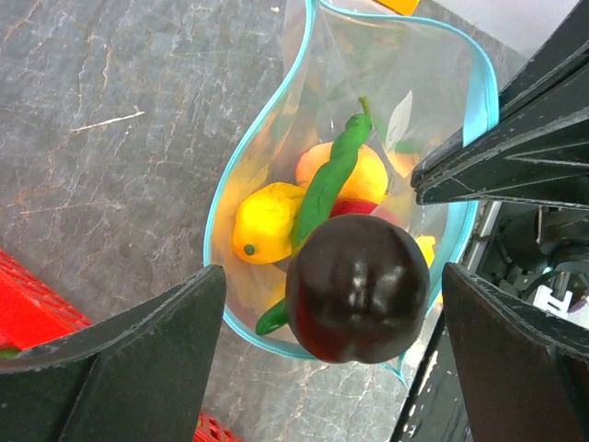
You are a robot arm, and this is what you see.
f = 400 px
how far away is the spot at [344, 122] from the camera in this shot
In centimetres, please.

19.5

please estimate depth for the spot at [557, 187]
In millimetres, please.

149

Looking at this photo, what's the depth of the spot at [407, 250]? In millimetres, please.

149

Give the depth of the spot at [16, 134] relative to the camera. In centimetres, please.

39.9

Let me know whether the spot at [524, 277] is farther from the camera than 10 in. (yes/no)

Yes

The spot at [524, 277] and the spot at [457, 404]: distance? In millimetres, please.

155

